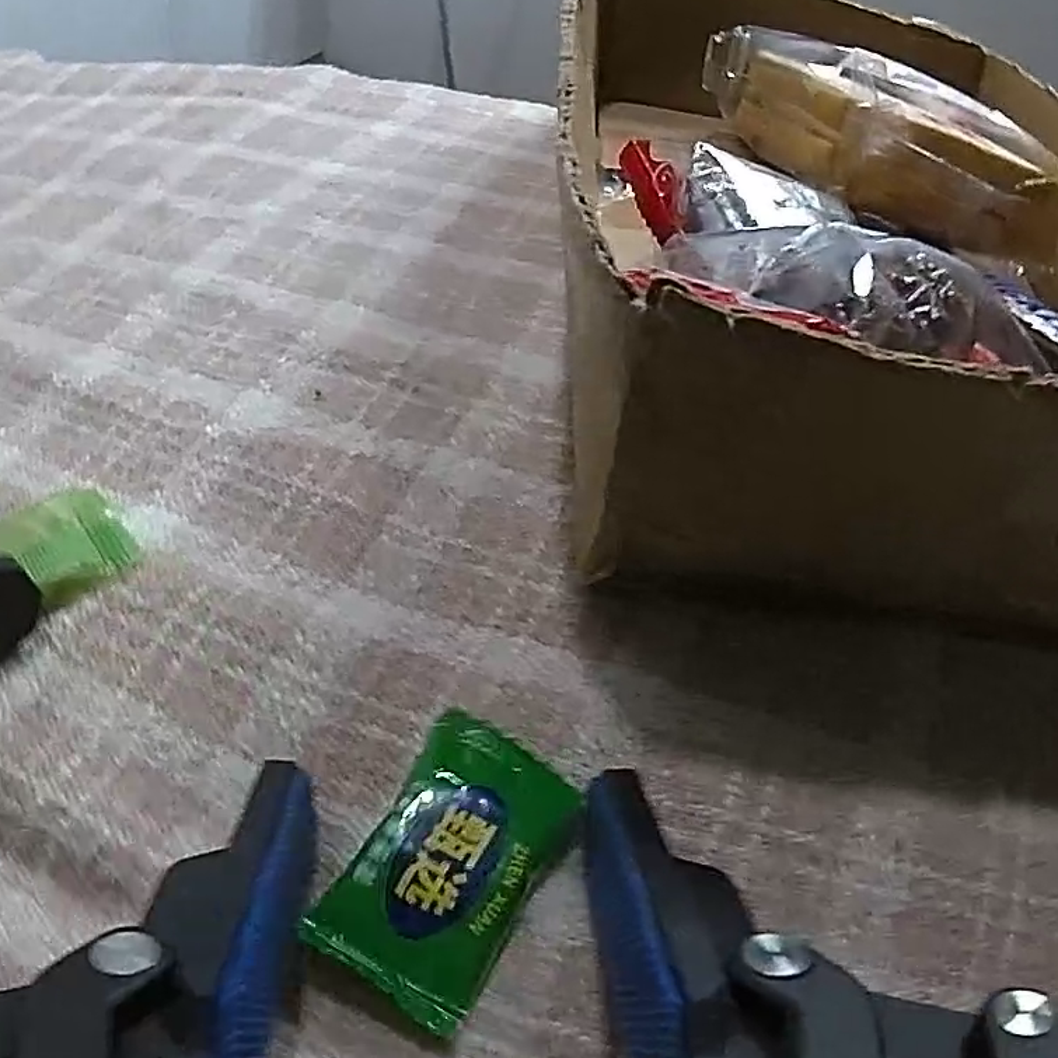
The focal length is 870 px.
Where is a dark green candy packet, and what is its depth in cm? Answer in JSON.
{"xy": [440, 880], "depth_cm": 10.8}
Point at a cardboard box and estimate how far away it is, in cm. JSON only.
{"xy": [922, 486], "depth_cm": 10.7}
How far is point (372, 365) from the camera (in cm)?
19.0
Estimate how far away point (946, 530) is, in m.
0.113
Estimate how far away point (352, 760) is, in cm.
12.7
